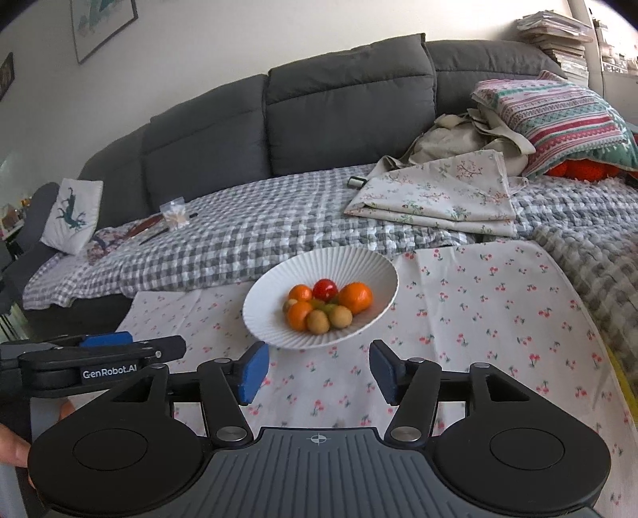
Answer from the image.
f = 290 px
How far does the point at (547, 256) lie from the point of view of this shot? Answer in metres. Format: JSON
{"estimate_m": 0.329}

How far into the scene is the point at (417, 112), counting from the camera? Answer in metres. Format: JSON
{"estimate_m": 0.770}

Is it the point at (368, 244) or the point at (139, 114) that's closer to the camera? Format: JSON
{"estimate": "point at (368, 244)"}

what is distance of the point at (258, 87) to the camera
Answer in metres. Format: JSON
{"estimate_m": 0.939}

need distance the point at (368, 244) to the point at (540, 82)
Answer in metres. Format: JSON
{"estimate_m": 0.655}

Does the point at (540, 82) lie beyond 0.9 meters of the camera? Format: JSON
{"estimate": false}

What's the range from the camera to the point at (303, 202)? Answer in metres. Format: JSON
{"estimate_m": 0.639}

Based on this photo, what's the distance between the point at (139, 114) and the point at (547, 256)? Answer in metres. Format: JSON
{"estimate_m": 1.664}

